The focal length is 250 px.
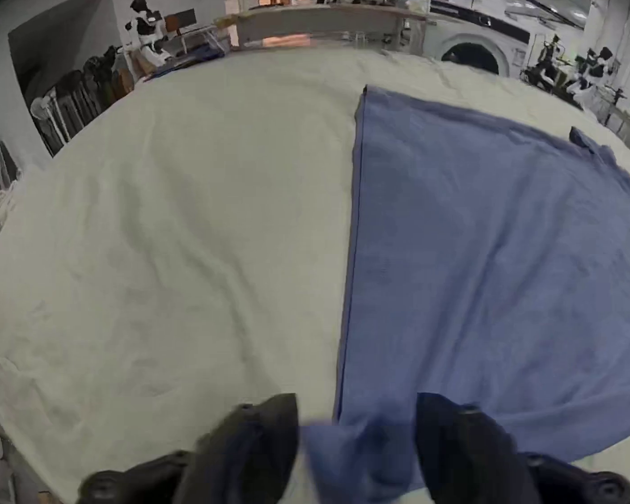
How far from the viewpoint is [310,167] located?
235 millimetres

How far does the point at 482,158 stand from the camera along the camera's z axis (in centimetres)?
25.0

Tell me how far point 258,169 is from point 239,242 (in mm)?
85

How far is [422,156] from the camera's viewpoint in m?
0.25

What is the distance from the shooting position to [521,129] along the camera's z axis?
11.64 inches

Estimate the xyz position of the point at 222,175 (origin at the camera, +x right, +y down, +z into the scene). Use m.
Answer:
(-0.090, -0.074, 0.233)

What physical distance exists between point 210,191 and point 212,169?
0.04 meters

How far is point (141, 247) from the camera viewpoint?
0.19 metres

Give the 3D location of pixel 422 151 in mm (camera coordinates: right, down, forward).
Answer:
(114, -115, 252)

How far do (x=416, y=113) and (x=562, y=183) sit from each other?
0.23 meters

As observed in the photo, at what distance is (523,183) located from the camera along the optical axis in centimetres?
23.2

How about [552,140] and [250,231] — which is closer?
[250,231]

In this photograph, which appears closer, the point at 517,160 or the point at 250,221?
the point at 250,221

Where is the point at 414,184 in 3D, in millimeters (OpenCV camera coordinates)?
(92, -66, 224)

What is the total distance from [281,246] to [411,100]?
316 mm

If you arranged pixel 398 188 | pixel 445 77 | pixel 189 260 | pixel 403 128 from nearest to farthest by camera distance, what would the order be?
pixel 189 260
pixel 398 188
pixel 403 128
pixel 445 77

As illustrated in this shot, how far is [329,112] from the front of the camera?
1.005ft

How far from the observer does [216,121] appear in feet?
1.01

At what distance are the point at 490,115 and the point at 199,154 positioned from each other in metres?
0.43

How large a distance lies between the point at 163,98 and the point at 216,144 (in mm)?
359

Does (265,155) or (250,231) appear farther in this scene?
(265,155)

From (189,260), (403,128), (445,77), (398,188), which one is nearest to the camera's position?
(189,260)

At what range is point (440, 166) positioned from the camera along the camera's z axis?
0.786ft
